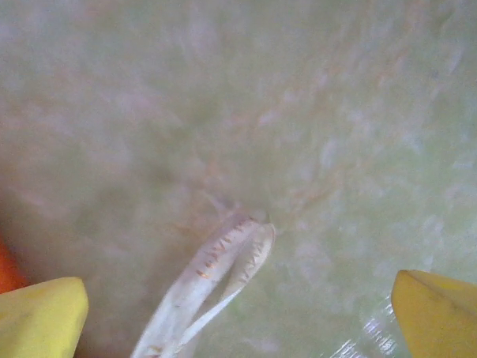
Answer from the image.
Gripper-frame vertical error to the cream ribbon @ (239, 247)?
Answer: 0.077 m down
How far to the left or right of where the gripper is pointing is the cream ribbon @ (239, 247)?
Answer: 0.003 m to the right
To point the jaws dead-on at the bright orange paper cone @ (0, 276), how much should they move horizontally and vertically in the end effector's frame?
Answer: 0.178 m to the left, then 0.098 m down
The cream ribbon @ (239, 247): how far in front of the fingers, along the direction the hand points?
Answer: 0.114 m
